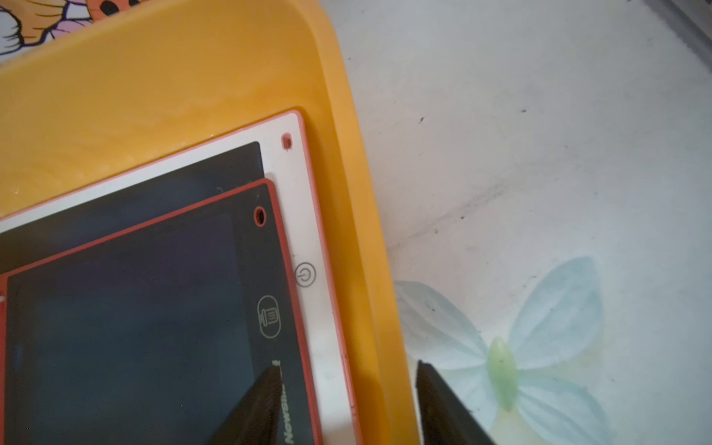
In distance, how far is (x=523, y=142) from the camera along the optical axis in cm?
14.7

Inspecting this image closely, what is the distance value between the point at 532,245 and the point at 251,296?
0.528ft

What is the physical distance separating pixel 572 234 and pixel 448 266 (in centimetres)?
6.6

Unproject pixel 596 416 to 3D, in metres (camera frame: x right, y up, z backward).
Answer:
(0.125, -0.086, -0.125)

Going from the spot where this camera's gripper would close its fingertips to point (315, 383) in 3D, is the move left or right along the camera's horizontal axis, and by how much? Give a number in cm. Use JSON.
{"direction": "left", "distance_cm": 1.9}

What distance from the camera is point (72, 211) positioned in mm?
172

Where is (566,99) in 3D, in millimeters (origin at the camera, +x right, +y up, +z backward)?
(126, 72, -145)

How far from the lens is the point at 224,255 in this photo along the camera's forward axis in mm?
151

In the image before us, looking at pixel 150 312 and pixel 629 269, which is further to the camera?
pixel 150 312

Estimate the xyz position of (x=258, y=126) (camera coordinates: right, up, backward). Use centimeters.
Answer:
(-5.7, 6.2, -15.7)

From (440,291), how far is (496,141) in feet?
0.296

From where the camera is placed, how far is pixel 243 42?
0.122 metres

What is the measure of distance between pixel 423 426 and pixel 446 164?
12.6cm

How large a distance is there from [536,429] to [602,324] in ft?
0.201

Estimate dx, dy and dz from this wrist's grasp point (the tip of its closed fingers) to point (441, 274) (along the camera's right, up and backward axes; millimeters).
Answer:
(53, 28, -50)

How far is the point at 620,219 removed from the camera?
0.132m

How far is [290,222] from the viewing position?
0.495ft

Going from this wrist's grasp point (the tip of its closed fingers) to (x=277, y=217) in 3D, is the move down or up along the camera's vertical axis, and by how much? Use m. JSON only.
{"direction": "up", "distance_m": 0.059}

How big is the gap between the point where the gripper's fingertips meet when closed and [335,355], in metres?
0.045

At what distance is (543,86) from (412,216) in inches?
4.17

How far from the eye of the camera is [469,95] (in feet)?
0.514

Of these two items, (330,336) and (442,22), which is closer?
(330,336)

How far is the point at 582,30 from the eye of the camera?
149 mm

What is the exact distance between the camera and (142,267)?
0.159m
